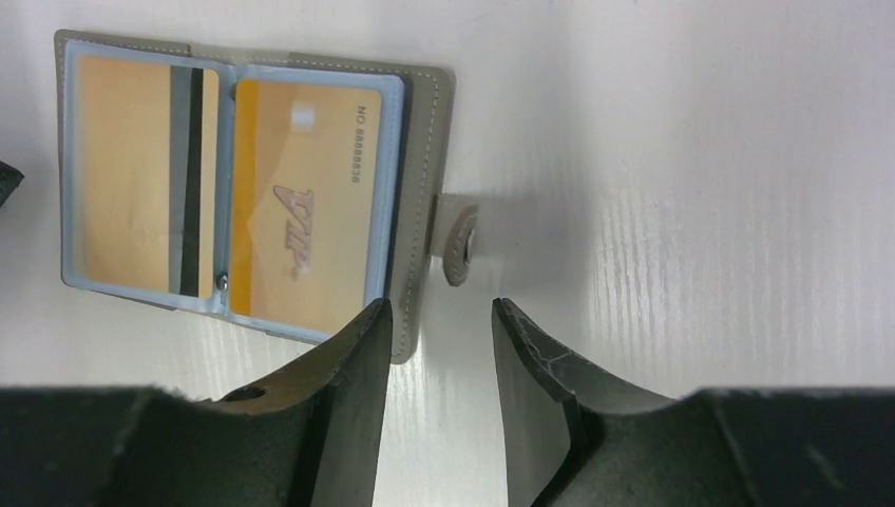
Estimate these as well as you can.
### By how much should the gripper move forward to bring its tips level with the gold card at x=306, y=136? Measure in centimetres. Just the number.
4.7

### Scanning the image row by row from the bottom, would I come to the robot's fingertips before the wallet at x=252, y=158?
yes

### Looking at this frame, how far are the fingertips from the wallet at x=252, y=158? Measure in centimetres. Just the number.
8.4

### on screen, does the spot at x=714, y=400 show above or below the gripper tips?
below

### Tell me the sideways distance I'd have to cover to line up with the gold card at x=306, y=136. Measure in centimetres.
left: 4.5

